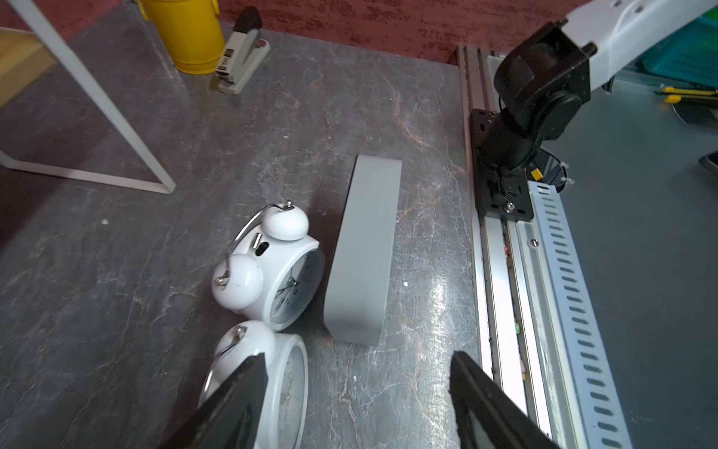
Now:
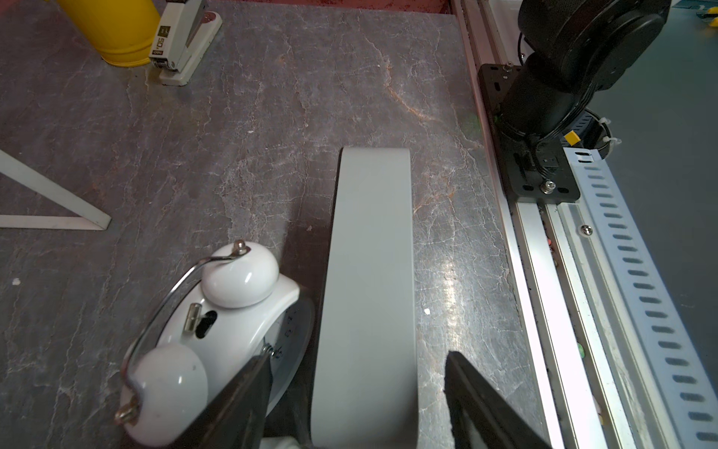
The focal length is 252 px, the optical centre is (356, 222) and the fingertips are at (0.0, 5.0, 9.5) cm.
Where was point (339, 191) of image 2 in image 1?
[352, 185]
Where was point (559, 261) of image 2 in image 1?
[511, 263]
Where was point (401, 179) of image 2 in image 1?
[393, 179]
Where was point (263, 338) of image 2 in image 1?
[293, 267]
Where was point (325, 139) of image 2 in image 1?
[343, 150]
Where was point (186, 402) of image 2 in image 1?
[252, 285]
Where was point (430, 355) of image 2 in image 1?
[403, 314]
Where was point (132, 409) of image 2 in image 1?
[225, 279]
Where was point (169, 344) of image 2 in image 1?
[240, 254]
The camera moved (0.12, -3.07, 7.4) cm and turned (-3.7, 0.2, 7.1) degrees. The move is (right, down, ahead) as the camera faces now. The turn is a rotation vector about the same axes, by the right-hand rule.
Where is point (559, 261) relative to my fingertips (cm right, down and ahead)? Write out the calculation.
Match in image 1: (511, 263)
Lens distortion: small
Corrected for the turn = (511, 263) rotated by (3.7, -0.2, -7.1) degrees = (512, 227)
Shift in x = 512 - 559 = -47 px
Pixels from centre = 512 - 356 = 156 px
Depth = (focal length × move right - pixels from centre × move ahead) / shift = (252 × 0.12 - 156 × 7.4) / (-47) = (30.24 - 1154.4) / (-47) = -1124.16 / (-47) = 23.9 cm
Right of the camera ≈ 19.3 cm
Down from the camera ≈ 3.4 cm
From the fingertips = (right, down, depth) - fingertips = (19.3, 3.4, 23.9) - (0.0, 5.0, 9.5) = (19.3, -1.6, 14.4) cm
Would the fingertips close on that exact spot? no
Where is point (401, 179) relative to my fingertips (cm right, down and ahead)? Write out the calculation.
Match in image 1: (393, 179)
Lens distortion: small
Corrected for the turn = (393, 179) rotated by (3.7, -0.2, -7.1) degrees = (386, 158)
Shift in y = 158 - 179 = -21 px
Pixels from centre = 158 - 222 = -64 px
Depth = (focal length × move down - pixels from centre × move ahead) / shift = (252 × (-3.07) - (-64) × 7.4) / (-21) = (-773.64 - (-473.6)) / (-21) = -300.04 / (-21) = 14.3 cm
Right of the camera = (x - centre x) × depth / focal length = (401 - 356) × 14.3 / 252 = 2.6 cm
Down from the camera = (y - centre y) × depth / focal length = (179 - 222) × 14.3 / 252 = -2.4 cm
From the fingertips = (right, down, depth) - fingertips = (2.6, -2.4, 14.3) - (0.0, 5.0, 9.5) = (2.6, -7.4, 4.8) cm
Would the fingertips close on that exact spot? no
